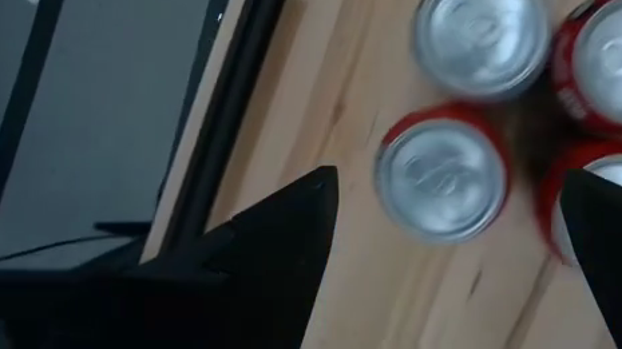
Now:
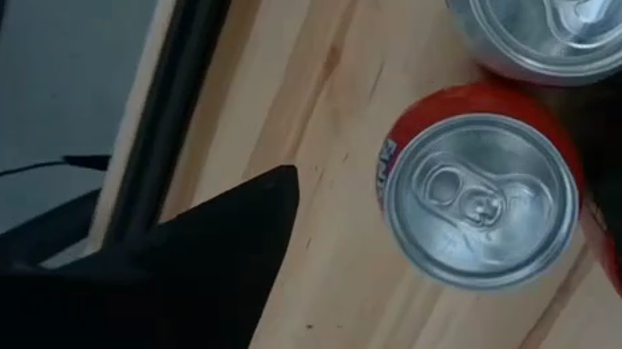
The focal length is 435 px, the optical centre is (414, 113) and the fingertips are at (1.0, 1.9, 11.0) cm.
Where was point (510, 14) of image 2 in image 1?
[450, 58]
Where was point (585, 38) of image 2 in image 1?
[498, 68]
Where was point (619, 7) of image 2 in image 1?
[515, 49]
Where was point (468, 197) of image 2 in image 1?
[434, 177]
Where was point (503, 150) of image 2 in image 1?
[453, 145]
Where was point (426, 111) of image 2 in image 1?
[403, 123]
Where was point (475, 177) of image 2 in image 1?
[437, 163]
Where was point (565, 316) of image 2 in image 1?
[541, 311]
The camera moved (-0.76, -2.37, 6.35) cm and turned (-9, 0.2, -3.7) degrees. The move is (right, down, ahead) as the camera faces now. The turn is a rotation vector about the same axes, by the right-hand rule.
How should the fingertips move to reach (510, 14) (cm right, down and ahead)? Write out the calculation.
In image 1: (450, 58)
Lens distortion: small
With the camera's turn undone = (450, 58) rotated by (9, -0.2, 3.7) degrees = (455, -11)
Parallax in x = 455 - 510 = -55 px
Pixels from centre = 455 - 414 = 41 px
Depth = (focal length · move right - pixels from centre · move ahead) / parallax = (435 · (-0.76) - 41 · 6.35) / (-55) = (-330.6 - 260.35) / (-55) = -590.95 / (-55) = 10.7 cm
Right of the camera = (x - centre x) · depth / focal length = (510 - 414) · 10.7 / 435 = 2.4 cm
Down from the camera = (y - centre y) · depth / focal length = (14 - 113) · 10.7 / 435 = -2.4 cm
From the fingertips = (right, down, depth) - fingertips = (2.4, -2.4, 10.7) - (1.0, 1.9, 11.0) = (1.4, -4.3, -0.3) cm
Between the fingers? no
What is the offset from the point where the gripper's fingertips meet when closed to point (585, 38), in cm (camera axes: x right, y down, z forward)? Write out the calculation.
In image 1: (498, 68)
Lens distortion: small
With the camera's turn undone = (498, 68) rotated by (9, -0.2, 3.7) degrees = (504, 3)
Parallax in x = 504 - 585 = -81 px
Pixels from centre = 504 - 414 = 90 px
Depth = (focal length · move right - pixels from centre · move ahead) / parallax = (435 · (-0.76) - 90 · 6.35) / (-81) = (-330.6 - 571.5) / (-81) = -902.1 / (-81) = 11.1 cm
Right of the camera = (x - centre x) · depth / focal length = (585 - 414) · 11.1 / 435 = 4.4 cm
Down from the camera = (y - centre y) · depth / focal length = (38 - 113) · 11.1 / 435 = -1.9 cm
From the fingertips = (right, down, depth) - fingertips = (4.4, -1.9, 11.1) - (1.0, 1.9, 11.0) = (3.4, -3.8, 0.1) cm
Between the fingers? no
